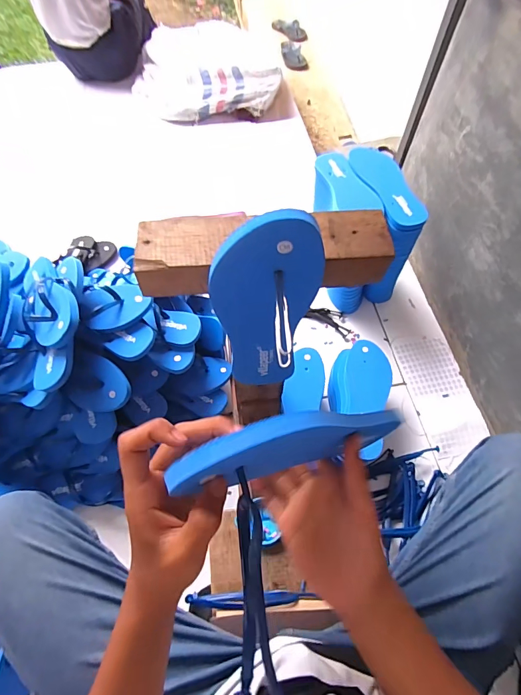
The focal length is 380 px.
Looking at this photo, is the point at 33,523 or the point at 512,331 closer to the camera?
the point at 33,523

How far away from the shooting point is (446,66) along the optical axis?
0.767 meters

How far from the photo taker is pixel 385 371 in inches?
29.11

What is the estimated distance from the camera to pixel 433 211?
2.884ft

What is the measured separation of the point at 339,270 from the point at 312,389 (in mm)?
455

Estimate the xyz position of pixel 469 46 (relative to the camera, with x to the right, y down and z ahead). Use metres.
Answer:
(0.387, -0.557, 0.694)

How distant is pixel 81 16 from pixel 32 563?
1531 mm

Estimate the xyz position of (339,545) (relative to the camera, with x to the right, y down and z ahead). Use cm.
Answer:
(6.6, 16.5, 31.2)

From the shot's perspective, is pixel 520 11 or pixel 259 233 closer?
pixel 259 233

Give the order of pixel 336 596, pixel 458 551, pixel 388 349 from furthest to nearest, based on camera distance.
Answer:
pixel 388 349 → pixel 458 551 → pixel 336 596

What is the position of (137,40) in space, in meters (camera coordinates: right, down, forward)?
(-0.445, -1.115, 1.361)

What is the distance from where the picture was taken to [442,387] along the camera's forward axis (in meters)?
0.843

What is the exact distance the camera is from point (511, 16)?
23.41 inches

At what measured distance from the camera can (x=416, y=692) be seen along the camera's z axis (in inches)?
11.28

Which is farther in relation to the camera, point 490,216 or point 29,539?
point 490,216

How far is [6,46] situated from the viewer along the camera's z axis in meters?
2.062

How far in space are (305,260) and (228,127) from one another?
124.0cm

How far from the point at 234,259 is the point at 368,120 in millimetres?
1492

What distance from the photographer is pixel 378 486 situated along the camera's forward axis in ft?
2.424

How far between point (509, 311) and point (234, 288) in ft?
2.045

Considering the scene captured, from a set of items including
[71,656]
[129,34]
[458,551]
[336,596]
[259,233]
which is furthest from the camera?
[129,34]

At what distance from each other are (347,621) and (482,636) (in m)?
0.213

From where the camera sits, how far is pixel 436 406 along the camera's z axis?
0.822m
